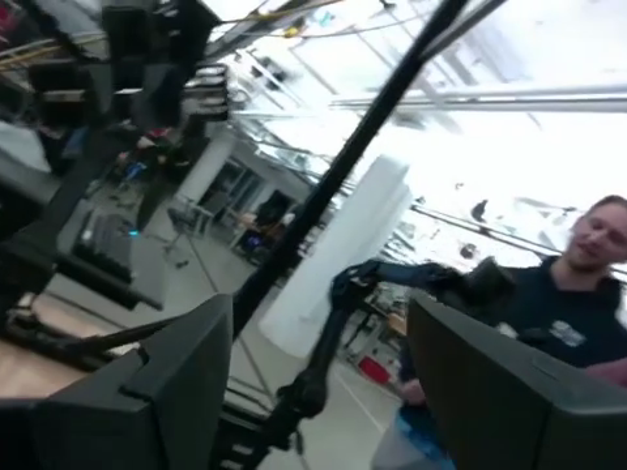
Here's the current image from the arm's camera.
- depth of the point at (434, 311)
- Roughly 10 cm.
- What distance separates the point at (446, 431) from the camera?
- Close to 9 cm.
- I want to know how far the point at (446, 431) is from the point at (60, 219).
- About 68 cm, straight-line.
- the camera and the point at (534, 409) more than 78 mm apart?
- Nope.
